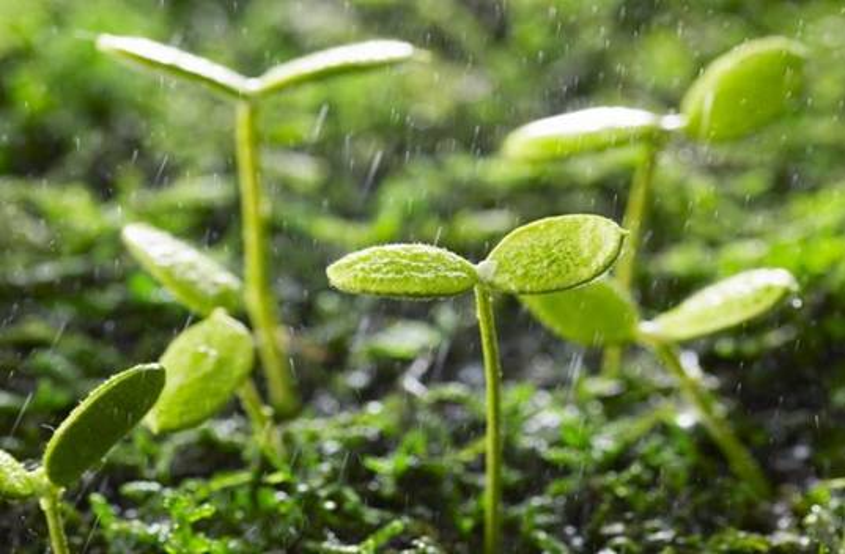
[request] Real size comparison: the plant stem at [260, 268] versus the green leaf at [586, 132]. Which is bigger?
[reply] plant stem
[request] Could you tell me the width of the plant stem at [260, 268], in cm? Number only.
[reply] 0.3
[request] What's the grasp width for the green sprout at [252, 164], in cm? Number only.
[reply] 4.6
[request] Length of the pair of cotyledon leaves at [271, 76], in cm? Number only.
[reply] 4.3
